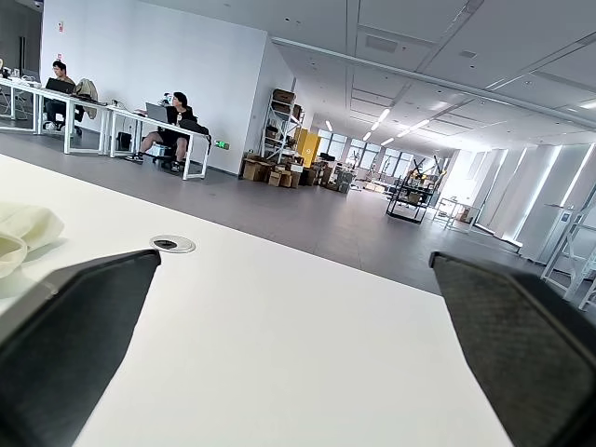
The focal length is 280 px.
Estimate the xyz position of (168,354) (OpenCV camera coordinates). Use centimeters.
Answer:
(-9.5, 8.5, 20.9)

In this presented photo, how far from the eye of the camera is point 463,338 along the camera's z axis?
8.0 centimetres

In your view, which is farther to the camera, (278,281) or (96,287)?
(278,281)

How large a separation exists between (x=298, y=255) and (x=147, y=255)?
39.3cm

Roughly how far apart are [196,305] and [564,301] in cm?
26.9

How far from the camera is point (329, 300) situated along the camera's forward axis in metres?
0.358

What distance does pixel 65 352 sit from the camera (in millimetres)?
56

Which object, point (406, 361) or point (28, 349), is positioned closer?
point (28, 349)

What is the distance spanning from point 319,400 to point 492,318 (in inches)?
6.87

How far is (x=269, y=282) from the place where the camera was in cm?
36.0

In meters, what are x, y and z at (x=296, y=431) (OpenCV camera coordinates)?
(0.000, 0.122, 0.180)

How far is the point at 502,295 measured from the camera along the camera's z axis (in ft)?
0.212

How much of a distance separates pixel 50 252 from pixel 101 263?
308 millimetres

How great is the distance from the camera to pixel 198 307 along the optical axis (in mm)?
271

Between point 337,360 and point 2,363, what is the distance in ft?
0.800

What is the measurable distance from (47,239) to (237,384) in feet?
0.893

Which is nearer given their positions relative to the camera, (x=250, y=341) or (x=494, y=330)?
(x=494, y=330)

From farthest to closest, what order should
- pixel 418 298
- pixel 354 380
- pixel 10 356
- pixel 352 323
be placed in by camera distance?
1. pixel 418 298
2. pixel 352 323
3. pixel 354 380
4. pixel 10 356

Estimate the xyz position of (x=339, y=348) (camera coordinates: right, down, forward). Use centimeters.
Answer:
(4.1, 10.5, 27.1)

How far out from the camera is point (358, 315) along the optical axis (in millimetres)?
341

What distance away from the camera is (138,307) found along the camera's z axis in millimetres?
86

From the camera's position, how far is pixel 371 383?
24.0 centimetres

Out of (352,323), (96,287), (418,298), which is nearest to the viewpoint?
(96,287)
